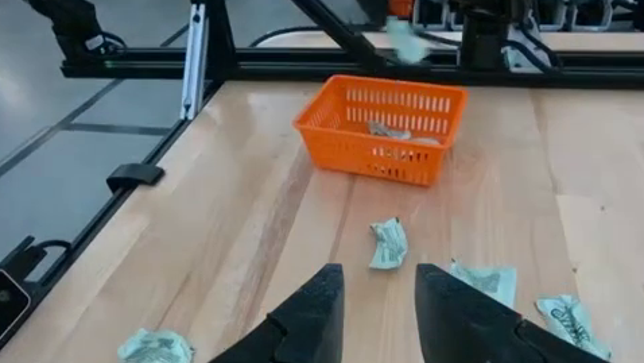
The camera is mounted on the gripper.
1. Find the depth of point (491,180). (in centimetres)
42.0 cm.
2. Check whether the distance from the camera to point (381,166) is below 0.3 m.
Nope.
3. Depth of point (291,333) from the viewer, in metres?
0.068 m.
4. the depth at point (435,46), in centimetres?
66.2 cm.
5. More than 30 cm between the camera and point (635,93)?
Yep.
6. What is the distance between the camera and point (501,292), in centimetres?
30.6 cm.
